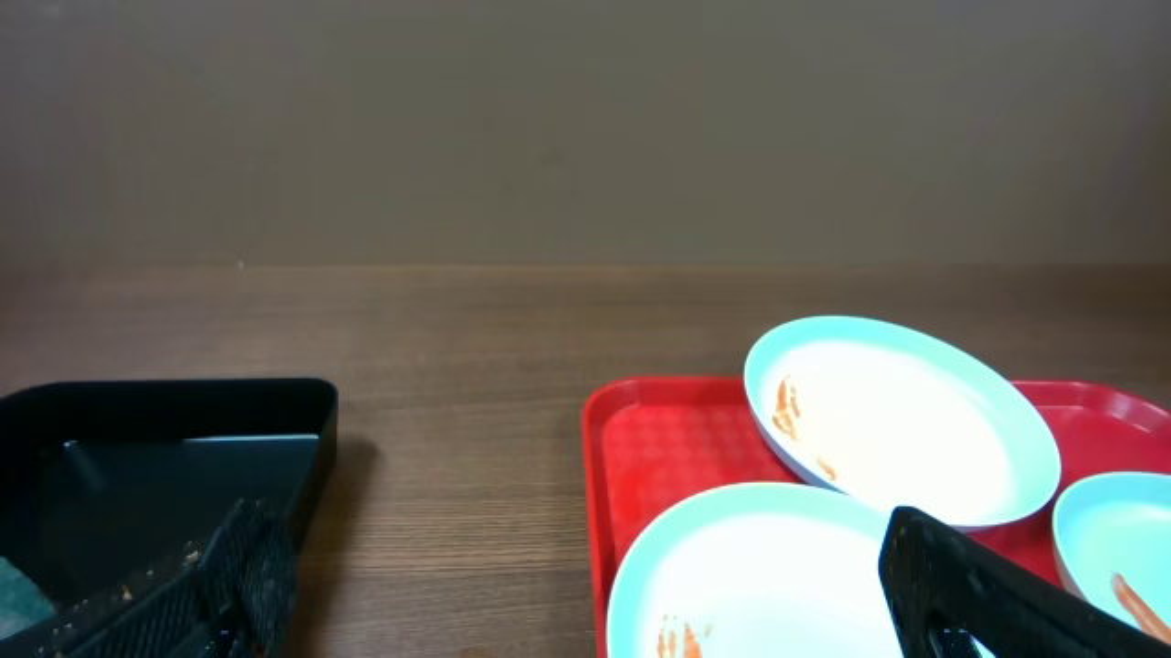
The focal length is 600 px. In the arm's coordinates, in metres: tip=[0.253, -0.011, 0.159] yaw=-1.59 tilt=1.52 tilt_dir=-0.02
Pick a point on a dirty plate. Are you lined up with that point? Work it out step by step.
Dirty plate: at (891, 419)
Spot straight below the gripper: below the image
Error right in the image ≈ 0.217 m
Error up in the image ≈ 0.257 m
Image right, in the arm's axes = (cos(yaw), sin(yaw)) = (cos(-1.59), sin(-1.59)) = (-0.019, -1.000)
Image up, in the arm's axes = (-sin(yaw), cos(yaw)) = (1.000, -0.019)
Move = error right × image right + error up × image up = 0.217 × (-0.019, -1.000) + 0.257 × (1.000, -0.019) = (0.253, -0.222) m
Target = tip + move = (0.253, -0.011) + (0.253, -0.222) = (0.506, -0.233) m
Length of the move = √(0.253² + (-0.222)²) = 0.337 m
Lined up (within 0.02 m)? 0.337 ≥ 0.02, so no
